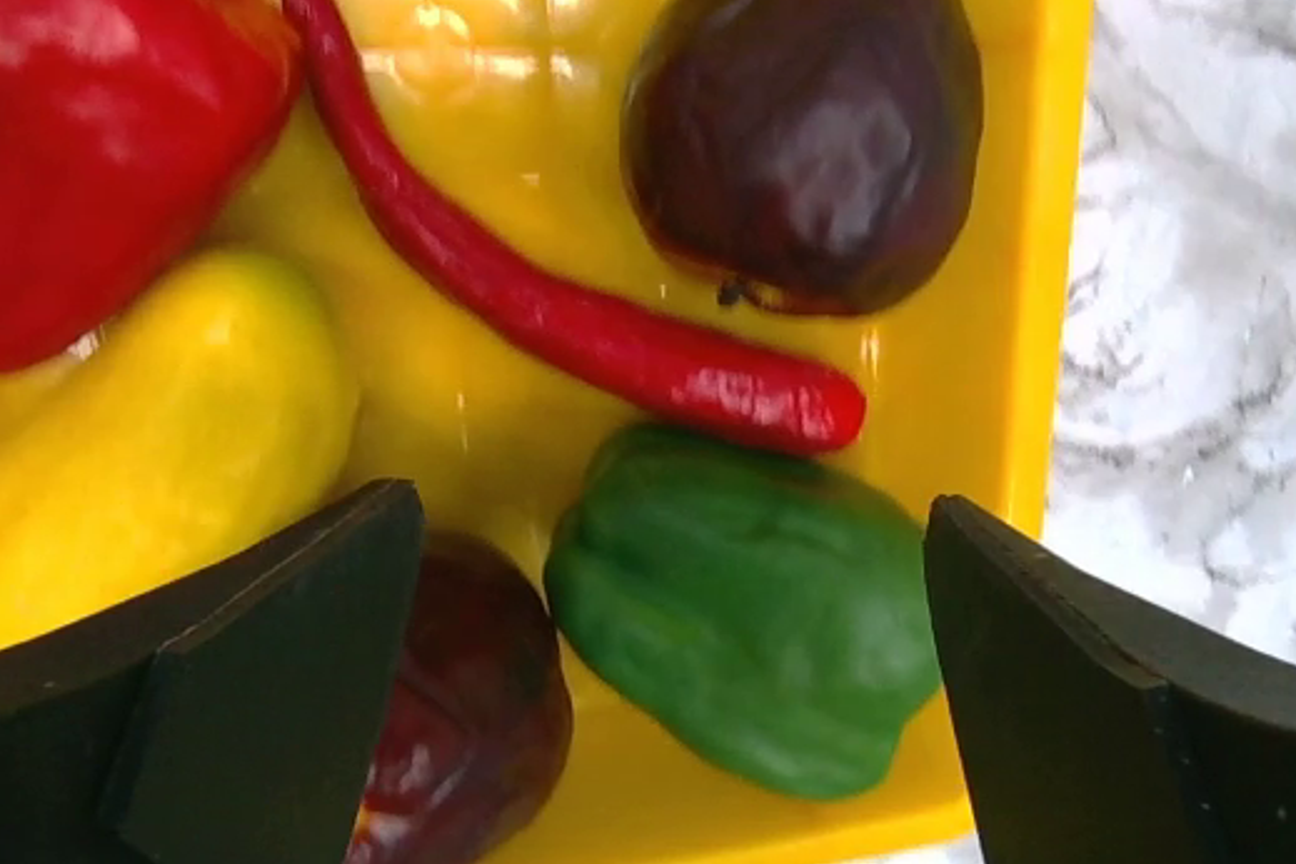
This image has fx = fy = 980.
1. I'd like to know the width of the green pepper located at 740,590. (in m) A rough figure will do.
0.09
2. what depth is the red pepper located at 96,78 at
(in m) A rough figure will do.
0.15
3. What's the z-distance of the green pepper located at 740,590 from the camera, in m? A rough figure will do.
0.20
